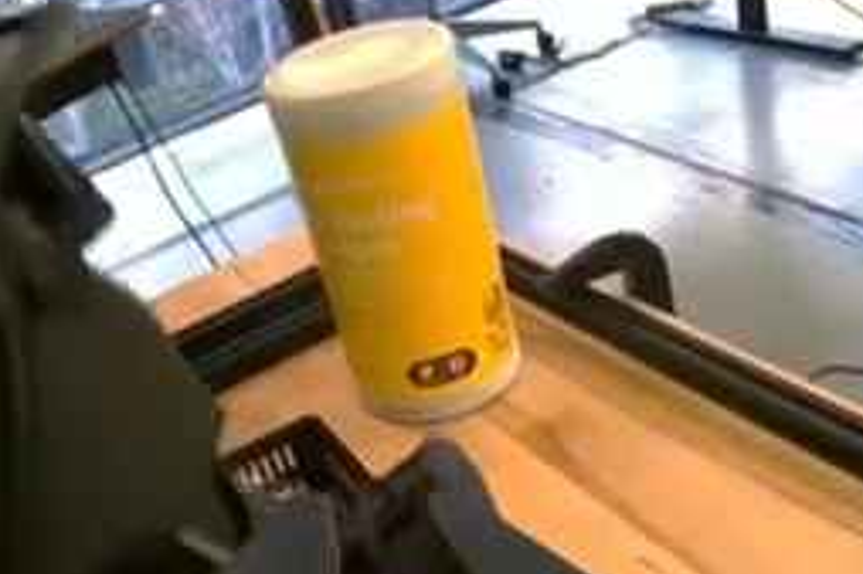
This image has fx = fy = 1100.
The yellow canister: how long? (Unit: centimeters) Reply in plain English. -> around 22.5 centimetres
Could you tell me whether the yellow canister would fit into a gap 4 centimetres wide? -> no
